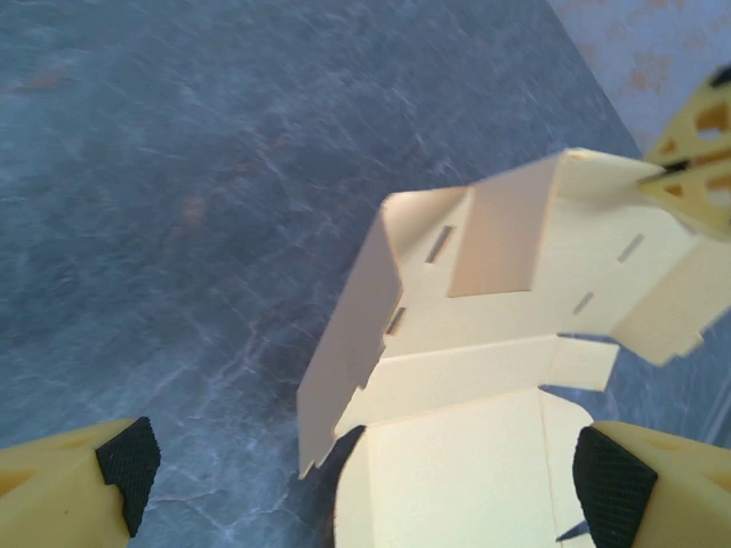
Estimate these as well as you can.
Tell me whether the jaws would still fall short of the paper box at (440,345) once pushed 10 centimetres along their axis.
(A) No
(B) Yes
B
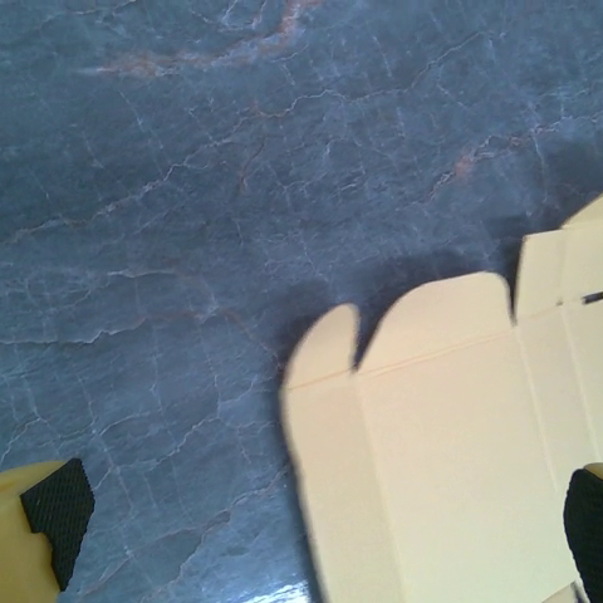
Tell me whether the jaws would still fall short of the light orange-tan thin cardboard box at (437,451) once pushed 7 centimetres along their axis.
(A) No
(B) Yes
B
